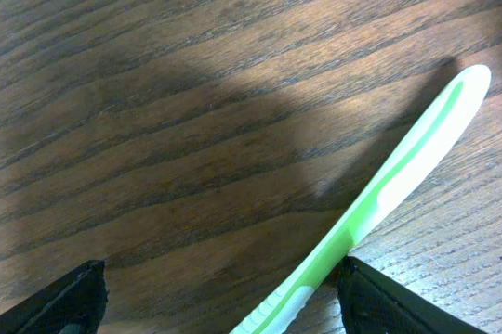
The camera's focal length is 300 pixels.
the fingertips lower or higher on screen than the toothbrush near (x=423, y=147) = lower
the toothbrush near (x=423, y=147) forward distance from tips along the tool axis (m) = 0.014
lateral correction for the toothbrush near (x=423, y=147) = right
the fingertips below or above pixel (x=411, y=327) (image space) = above
